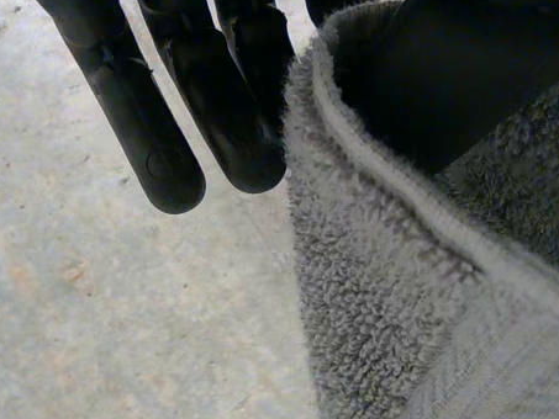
How far does the camera sit from pixel (99, 239), in mm?
Answer: 675 millimetres.
How far back from the lens is pixel (184, 300), in mm?
Answer: 678 millimetres.
Camera distance of pixel (59, 207), in mm?
Answer: 675 millimetres.
how far away is pixel (219, 409) from the camera in this shot
Give it in mm.
Answer: 655 millimetres.
What's the straight distance from pixel (62, 123) over to pixel (99, 239), in mm?
Answer: 174 millimetres.
